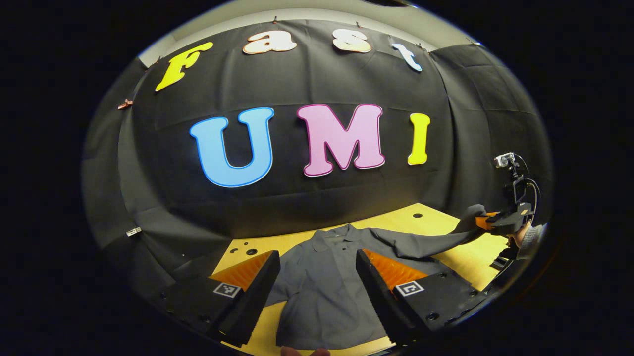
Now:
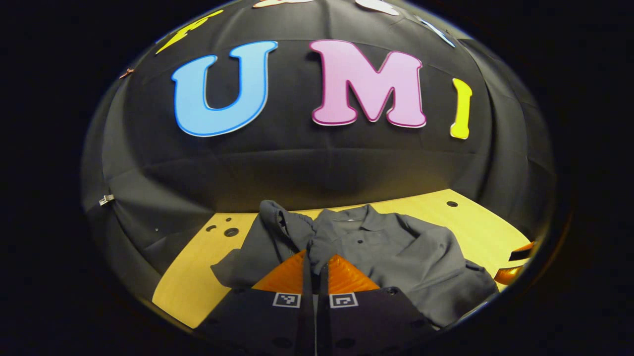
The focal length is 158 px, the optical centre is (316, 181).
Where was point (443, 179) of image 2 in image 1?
[410, 196]
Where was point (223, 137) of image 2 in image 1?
[243, 187]
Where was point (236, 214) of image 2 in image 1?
[250, 239]
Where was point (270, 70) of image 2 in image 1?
[271, 136]
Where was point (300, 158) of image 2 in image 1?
[298, 198]
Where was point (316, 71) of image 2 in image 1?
[303, 134]
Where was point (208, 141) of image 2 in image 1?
[232, 189]
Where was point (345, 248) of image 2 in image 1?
[334, 254]
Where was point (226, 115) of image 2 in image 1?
[245, 172]
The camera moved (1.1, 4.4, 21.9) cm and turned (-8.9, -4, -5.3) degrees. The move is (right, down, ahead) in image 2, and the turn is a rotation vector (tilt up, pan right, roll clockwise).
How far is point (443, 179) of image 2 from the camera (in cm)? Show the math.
Match in image 1: (410, 196)
Lens distortion: too large to triangulate
Depth ≈ 53.7 cm
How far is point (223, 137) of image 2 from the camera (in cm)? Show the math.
Match in image 1: (243, 187)
Lens distortion: too large to triangulate
Depth ≈ 35.8 cm
